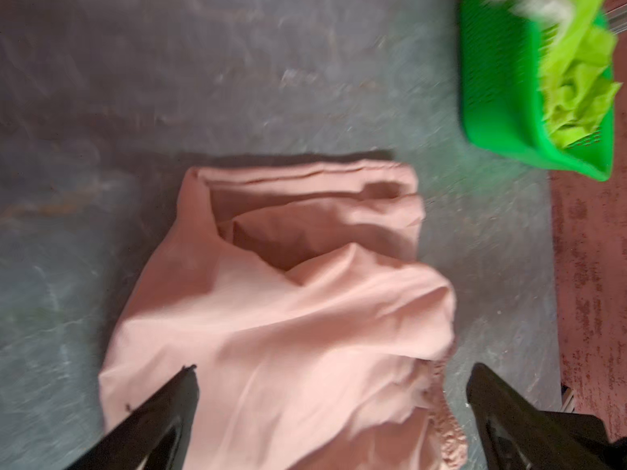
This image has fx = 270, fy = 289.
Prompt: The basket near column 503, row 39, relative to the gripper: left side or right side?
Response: right

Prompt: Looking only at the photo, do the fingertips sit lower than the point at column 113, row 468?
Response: no

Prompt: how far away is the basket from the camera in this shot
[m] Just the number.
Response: 0.305

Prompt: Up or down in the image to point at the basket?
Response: up

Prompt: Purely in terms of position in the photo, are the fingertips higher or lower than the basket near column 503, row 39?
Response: lower

